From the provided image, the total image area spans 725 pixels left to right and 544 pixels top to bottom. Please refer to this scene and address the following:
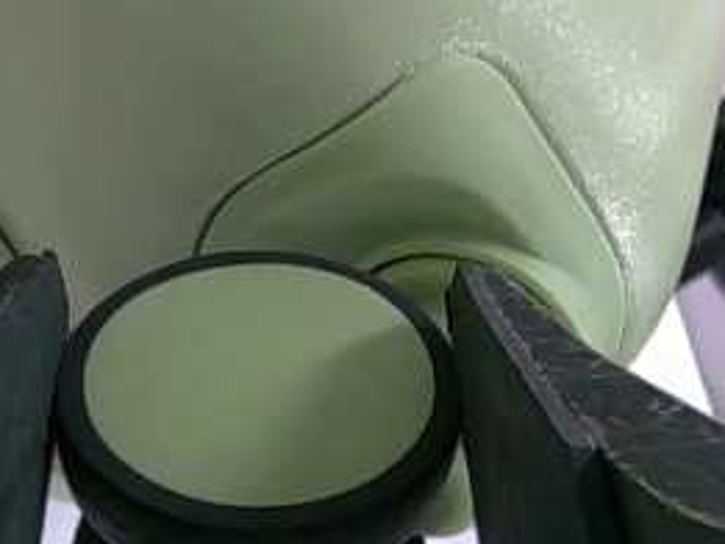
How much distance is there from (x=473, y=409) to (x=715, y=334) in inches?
31.97

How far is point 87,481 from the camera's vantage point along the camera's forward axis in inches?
4.96

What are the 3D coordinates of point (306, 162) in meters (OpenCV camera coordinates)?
(-0.010, -0.019, 0.185)

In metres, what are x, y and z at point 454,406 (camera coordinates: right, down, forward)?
(0.011, 0.016, 0.138)

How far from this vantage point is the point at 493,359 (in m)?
0.12

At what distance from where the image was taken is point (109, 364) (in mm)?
137

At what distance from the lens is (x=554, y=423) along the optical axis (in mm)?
94

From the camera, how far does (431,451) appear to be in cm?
13.2

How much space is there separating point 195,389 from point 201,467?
0.01m

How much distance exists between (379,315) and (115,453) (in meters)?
0.04

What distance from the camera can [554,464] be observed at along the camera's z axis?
95 millimetres

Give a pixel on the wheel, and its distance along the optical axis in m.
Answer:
(254, 401), 0.136 m

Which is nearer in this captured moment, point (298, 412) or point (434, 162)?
point (298, 412)

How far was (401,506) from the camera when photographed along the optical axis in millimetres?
128

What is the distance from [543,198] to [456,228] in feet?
0.07

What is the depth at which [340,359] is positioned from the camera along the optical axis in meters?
0.14
